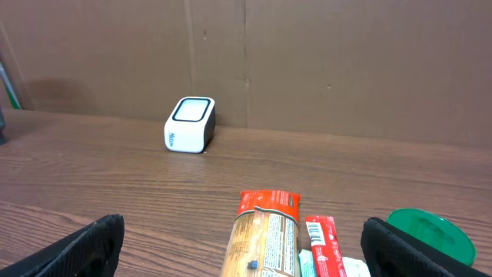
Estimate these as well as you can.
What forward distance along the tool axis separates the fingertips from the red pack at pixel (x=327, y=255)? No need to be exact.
107 mm
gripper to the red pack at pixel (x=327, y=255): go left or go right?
right
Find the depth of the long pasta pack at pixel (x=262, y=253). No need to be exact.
258 mm
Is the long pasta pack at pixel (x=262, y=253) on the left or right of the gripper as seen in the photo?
right
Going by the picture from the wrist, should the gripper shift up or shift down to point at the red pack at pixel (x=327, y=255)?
down
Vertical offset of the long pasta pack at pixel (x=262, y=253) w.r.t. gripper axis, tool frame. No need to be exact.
146 mm down
